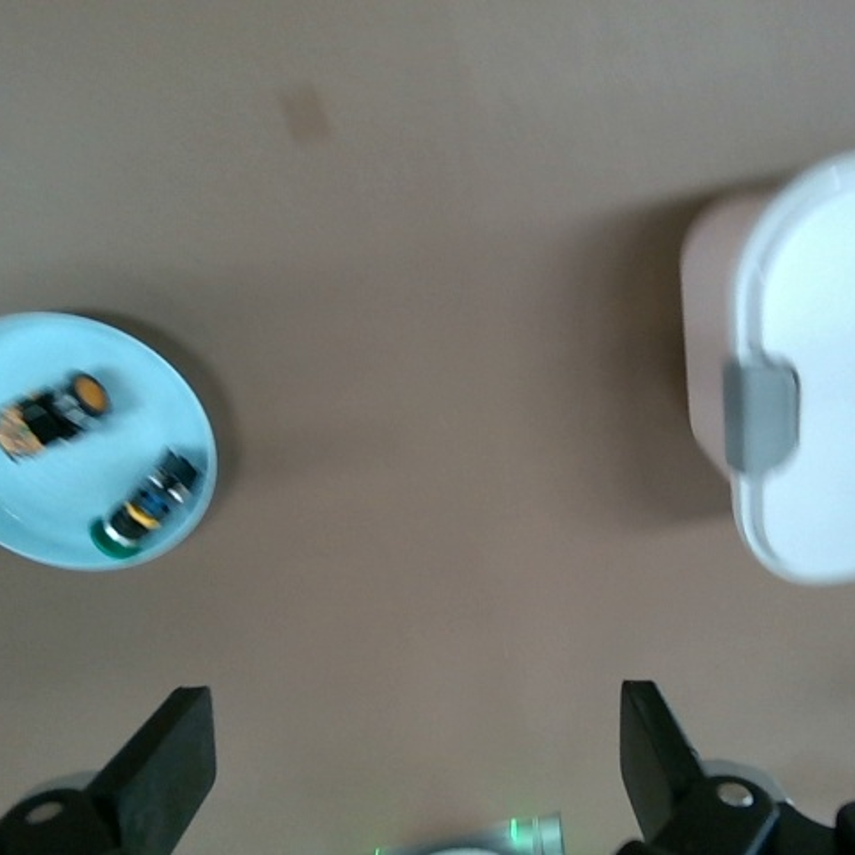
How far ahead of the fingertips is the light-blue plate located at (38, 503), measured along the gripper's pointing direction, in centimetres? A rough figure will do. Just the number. 33
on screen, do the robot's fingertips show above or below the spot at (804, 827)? above
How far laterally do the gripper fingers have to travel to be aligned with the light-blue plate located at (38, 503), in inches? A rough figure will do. 12 to the left
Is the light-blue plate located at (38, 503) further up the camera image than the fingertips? yes
